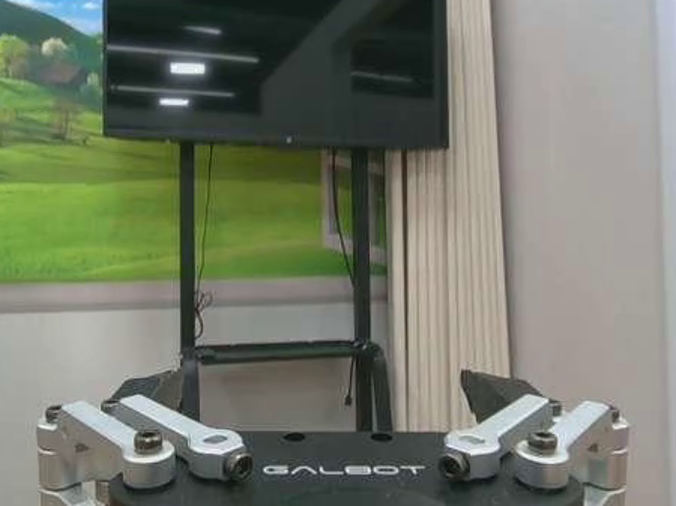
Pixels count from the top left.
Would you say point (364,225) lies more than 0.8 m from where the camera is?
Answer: Yes
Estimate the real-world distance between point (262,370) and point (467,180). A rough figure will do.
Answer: Roughly 0.9 m
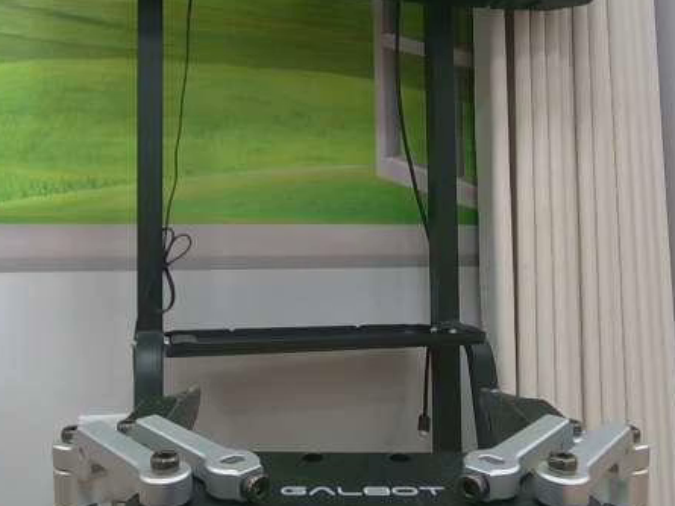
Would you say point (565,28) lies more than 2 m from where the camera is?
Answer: No
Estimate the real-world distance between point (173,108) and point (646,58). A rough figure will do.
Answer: Roughly 0.9 m
